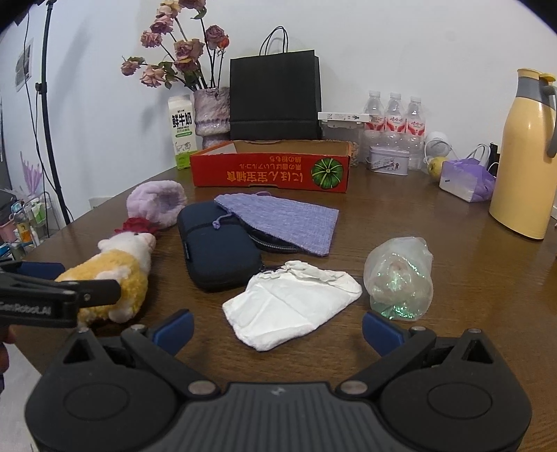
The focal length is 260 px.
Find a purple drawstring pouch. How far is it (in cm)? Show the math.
Position in the image: (304, 225)
Edges: (225, 209), (332, 233)
Span in pixels = √((332 − 225)² + (233 − 209)²) = 110 px
Actual span ≈ 12.8 cm
Depth = focal length × actual span ÷ span in pixels = 260 × 12.8 ÷ 110 = 30.3 cm
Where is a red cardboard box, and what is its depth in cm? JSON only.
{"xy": [287, 163], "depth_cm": 46.0}
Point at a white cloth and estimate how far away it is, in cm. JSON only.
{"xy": [285, 303], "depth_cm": 20.4}
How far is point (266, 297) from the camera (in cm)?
21.2
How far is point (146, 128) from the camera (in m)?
0.864
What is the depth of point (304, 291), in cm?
21.5
